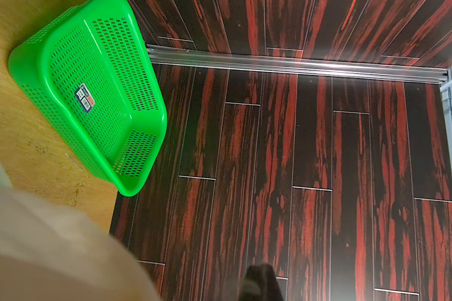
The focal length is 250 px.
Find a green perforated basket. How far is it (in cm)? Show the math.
Pixel: (92, 93)
Endpoints: (59, 133), (151, 65)
Span in the image = √((151 − 59)² + (133 − 65)²) = 114 px
True span ≈ 23.9 cm
Depth = focal length × true span / span in the image = 250 × 23.9 / 114 = 52.4 cm
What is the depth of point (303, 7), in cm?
56.5
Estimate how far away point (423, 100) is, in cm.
77.6
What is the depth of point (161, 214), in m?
0.70
